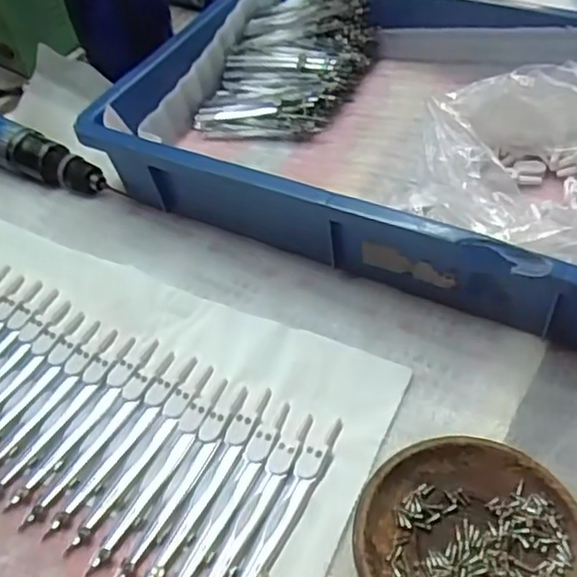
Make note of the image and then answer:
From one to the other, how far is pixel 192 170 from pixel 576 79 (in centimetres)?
28.3

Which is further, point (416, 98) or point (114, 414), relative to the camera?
point (416, 98)

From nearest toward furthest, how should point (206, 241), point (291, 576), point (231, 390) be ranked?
point (291, 576) < point (231, 390) < point (206, 241)

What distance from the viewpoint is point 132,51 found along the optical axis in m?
0.65

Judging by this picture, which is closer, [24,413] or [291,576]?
[291,576]

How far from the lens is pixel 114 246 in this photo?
0.50 metres

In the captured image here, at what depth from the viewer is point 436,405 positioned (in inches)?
15.23

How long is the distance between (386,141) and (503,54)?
0.13 meters

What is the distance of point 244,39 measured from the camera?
62.1 centimetres

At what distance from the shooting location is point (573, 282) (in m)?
0.35

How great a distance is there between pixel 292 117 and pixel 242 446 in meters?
0.31

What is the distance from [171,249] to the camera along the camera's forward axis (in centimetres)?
49.7

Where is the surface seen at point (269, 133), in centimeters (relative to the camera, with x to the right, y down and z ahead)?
(-1.6, -13.5, 57.0)

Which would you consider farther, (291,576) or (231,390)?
(231,390)

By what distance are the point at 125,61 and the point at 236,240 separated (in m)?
0.27

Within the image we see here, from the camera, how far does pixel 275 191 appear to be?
42.3 cm

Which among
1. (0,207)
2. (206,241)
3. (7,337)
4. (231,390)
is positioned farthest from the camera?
(0,207)

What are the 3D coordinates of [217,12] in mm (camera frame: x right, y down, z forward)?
(-64, -254, 605)

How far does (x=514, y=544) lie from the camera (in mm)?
323

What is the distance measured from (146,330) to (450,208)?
0.22 m

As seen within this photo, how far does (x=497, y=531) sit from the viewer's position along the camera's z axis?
328 millimetres

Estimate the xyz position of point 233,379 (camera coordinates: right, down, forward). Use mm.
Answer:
(-34, 58, 413)

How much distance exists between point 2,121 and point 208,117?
6.99 inches
